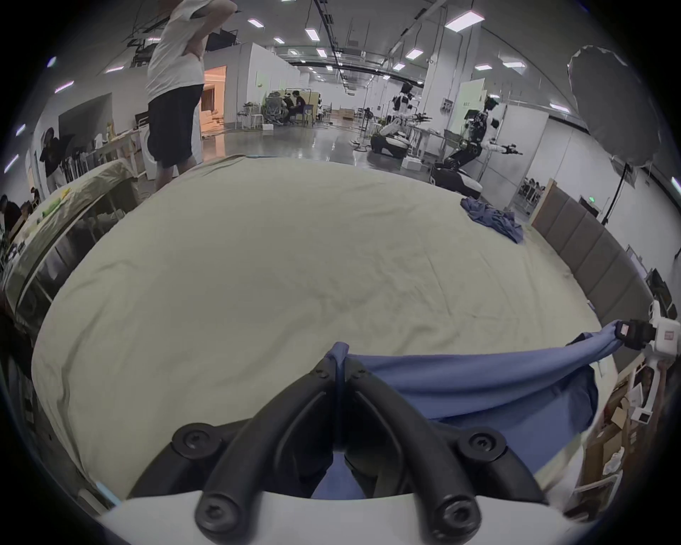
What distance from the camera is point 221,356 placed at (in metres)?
0.197

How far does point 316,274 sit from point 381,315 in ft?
0.392

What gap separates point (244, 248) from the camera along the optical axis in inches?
13.18

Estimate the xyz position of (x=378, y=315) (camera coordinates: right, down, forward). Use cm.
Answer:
(5.4, 6.0, 27.9)

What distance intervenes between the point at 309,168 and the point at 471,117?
8.248ft

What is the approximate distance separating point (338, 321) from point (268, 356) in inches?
3.98

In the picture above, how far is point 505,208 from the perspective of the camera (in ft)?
7.005

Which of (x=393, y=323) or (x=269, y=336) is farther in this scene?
(x=393, y=323)

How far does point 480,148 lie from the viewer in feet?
5.932

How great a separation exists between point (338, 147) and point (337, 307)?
3.939 m

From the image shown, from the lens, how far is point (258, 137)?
11.765 feet

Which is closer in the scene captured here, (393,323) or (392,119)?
(393,323)

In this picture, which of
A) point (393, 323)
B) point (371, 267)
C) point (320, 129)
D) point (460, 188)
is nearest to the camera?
point (393, 323)

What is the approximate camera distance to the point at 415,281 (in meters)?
0.342

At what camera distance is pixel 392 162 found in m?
3.087

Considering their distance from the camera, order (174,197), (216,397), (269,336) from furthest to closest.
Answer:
(174,197) → (269,336) → (216,397)

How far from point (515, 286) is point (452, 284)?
245 millimetres

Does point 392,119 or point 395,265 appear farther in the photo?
point 392,119

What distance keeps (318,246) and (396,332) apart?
208 millimetres

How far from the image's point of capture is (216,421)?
144mm

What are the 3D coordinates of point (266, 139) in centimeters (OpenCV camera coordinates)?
(-153.7, -277.7, 341.1)

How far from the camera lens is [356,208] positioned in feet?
1.665

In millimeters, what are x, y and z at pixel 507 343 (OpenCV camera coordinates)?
(303, 127, 268)
